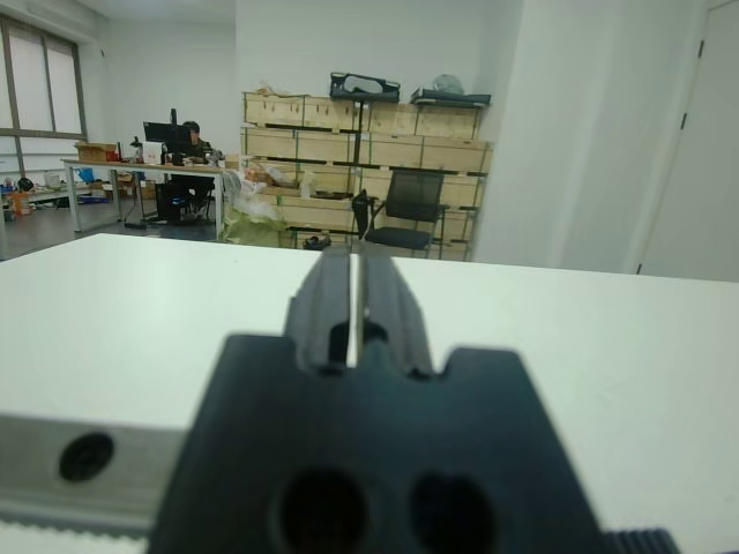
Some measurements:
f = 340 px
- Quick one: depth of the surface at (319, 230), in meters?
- Depth: 2.314 meters.
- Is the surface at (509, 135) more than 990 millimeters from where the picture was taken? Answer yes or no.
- yes
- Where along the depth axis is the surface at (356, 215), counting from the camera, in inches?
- 86.1 inches.
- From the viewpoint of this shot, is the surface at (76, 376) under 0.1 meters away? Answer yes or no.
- no
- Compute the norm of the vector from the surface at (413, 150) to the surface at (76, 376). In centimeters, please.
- Straight line: 231.4 centimeters.
